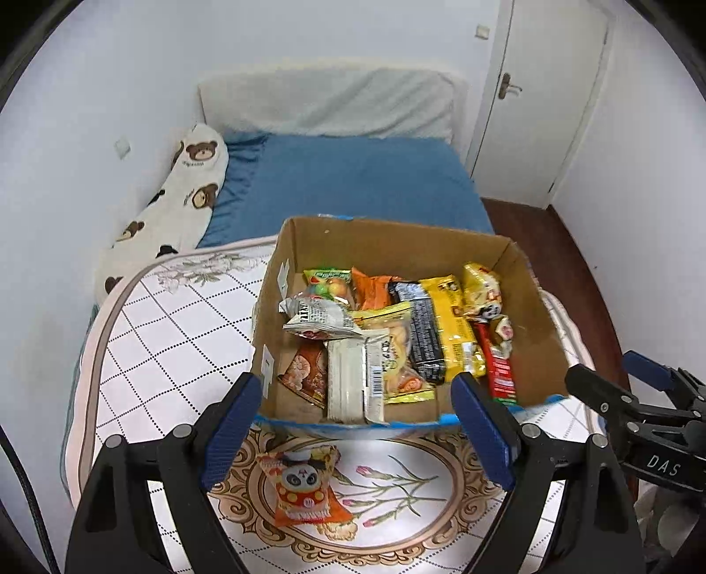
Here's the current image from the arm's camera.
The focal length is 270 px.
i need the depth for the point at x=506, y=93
Roughly 104.0 cm.

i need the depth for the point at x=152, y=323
Roughly 28.6 cm.

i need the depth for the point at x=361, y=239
Roughly 33.9 cm.

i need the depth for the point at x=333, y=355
Roughly 27.6 cm.

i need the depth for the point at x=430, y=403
Roughly 28.8 cm.

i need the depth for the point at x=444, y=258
Roughly 36.1 cm.

